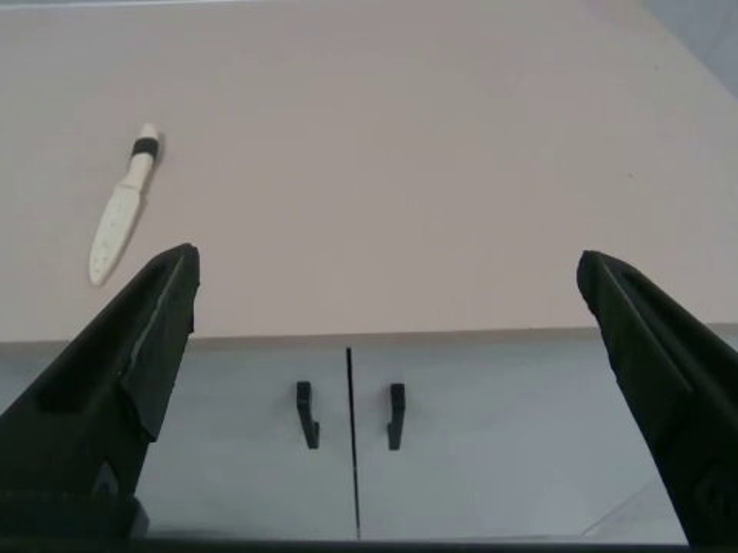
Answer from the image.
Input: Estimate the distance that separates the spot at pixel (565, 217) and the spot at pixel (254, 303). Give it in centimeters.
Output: About 26.5 cm.
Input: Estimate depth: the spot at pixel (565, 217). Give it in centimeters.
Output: That's 42.8 cm.
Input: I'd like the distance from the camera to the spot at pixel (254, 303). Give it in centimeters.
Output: About 36.8 cm.
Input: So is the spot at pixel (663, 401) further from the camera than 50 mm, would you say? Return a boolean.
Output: True
